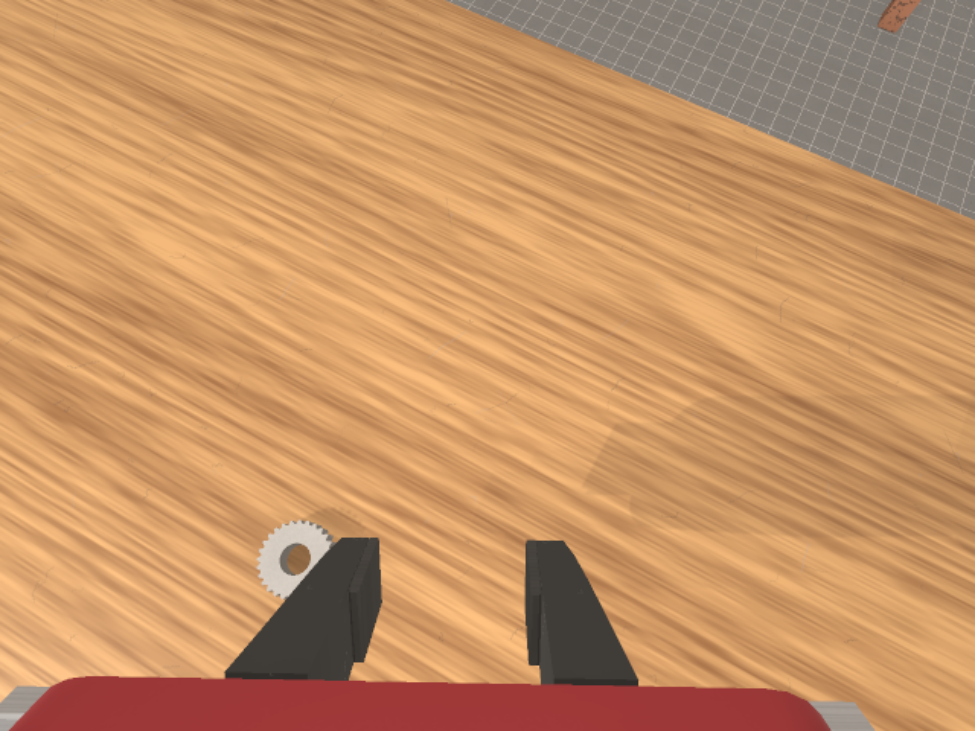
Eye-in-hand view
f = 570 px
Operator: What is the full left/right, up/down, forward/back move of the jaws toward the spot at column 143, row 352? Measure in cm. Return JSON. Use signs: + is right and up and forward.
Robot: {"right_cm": -12.0, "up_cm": 3.1, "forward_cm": 8.6}
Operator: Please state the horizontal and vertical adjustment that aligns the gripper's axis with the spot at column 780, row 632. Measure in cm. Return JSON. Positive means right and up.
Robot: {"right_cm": 10.1, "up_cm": -5.0}
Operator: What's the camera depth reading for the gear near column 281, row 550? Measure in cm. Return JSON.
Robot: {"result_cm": 17.9}
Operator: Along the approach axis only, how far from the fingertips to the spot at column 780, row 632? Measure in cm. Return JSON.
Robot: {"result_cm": 4.2}
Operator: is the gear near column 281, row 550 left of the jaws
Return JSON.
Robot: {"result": true}
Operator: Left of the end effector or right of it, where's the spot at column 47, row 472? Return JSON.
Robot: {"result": "left"}
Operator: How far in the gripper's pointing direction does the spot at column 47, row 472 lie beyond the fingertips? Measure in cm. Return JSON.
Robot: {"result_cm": 6.0}
